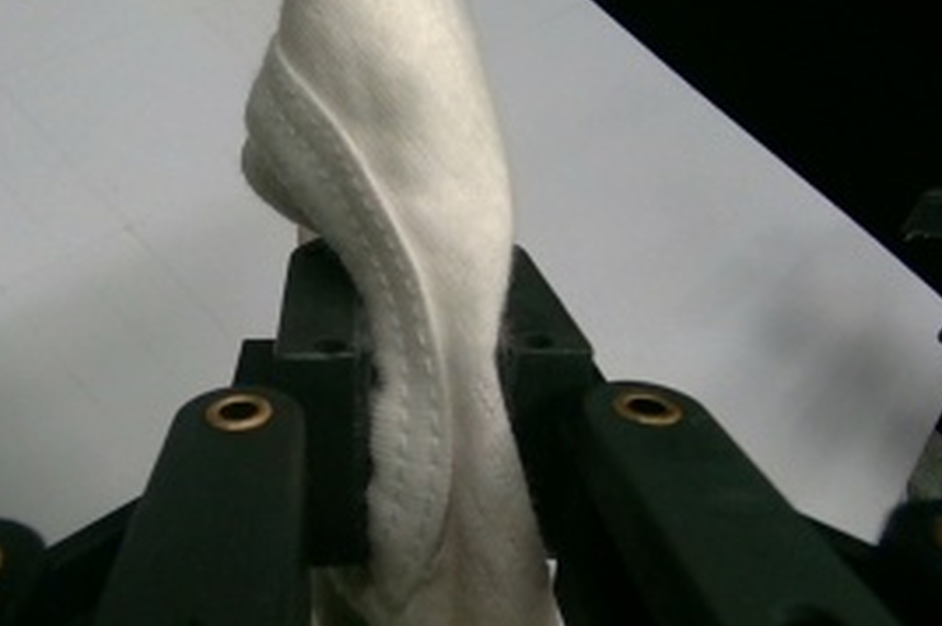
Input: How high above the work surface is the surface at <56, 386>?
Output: 0 mm.
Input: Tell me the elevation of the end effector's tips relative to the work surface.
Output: 191 mm.
